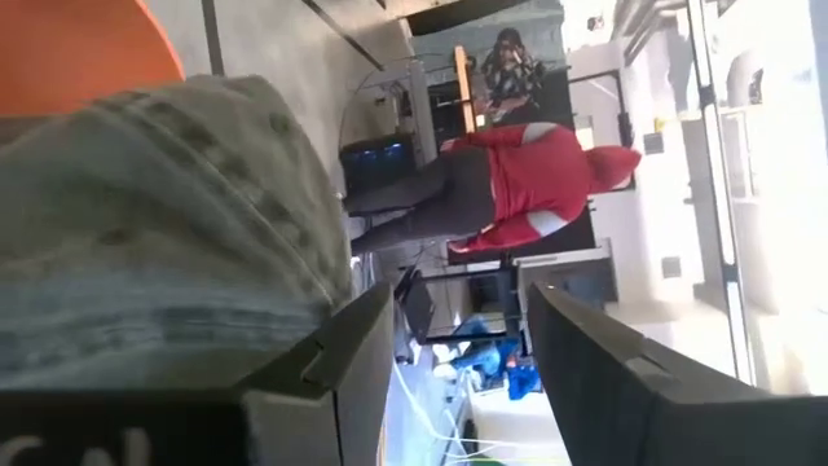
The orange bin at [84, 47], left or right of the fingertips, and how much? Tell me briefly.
It comes to 15.6 cm to the left.
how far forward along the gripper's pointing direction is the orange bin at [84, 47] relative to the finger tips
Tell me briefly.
10.5 cm or so.
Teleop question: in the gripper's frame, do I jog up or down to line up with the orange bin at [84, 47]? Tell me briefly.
Move the gripper up.
